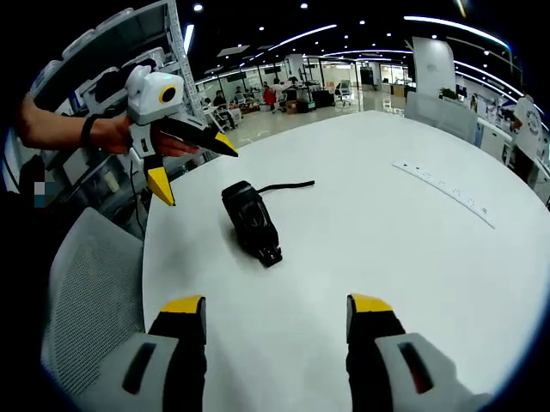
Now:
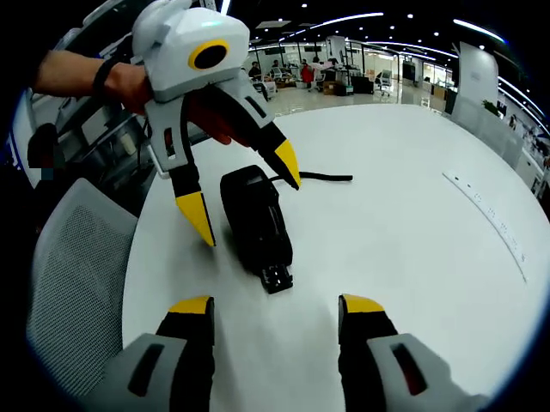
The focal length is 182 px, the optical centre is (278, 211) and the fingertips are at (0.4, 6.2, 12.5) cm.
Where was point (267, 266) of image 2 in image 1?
[262, 248]
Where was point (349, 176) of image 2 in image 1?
[312, 181]
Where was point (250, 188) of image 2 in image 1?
[242, 194]
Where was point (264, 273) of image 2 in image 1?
[260, 252]
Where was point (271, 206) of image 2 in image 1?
[259, 202]
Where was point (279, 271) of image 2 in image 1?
[271, 249]
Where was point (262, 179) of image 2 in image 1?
[250, 188]
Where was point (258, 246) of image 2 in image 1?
[253, 233]
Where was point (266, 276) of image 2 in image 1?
[262, 253]
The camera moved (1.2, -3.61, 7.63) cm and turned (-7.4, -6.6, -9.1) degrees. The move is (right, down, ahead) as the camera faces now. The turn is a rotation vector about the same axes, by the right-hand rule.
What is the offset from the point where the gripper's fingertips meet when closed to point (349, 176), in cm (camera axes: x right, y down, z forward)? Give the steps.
Match in image 1: (312, 181)
Lens distortion: too large to triangulate
Estimated depth ≈ 25.0 cm
Right of the camera ≈ 10.4 cm
Down from the camera ≈ -5.2 cm
Offset = (right, down, depth) - fingertips = (10.4, -5.2, 25.0) - (0.4, 6.2, 12.5) = (10.0, -11.4, 12.5) cm
Between the fingers? no
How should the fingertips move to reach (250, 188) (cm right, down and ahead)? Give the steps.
Match in image 1: (242, 194)
Lens distortion: small
Without the rotation = (242, 194) rotated by (7.4, 6.6, 9.1) degrees = (268, 166)
Parallax in y = 166 - 188 = -22 px
Pixels from centre = 166 - 211 = -45 px
Depth = (focal length * move down - pixels from centre * move ahead) / parallax = (182 * (-3.61) - (-45) * 7.63) / (-22) = (-657.02 - (-343.35)) / (-22) = -313.67 / (-22) = 14.3 cm
Right of the camera = (x - centre x) * depth / focal length = (250 - 278) * 14.3 / 182 = -2.2 cm
Down from the camera = (y - centre y) * depth / focal length = (188 - 211) * 14.3 / 182 = -1.8 cm
Offset = (right, down, depth) - fingertips = (-2.2, -1.8, 14.3) - (0.4, 6.2, 12.5) = (-2.6, -8.0, 1.8) cm
Between the fingers? no
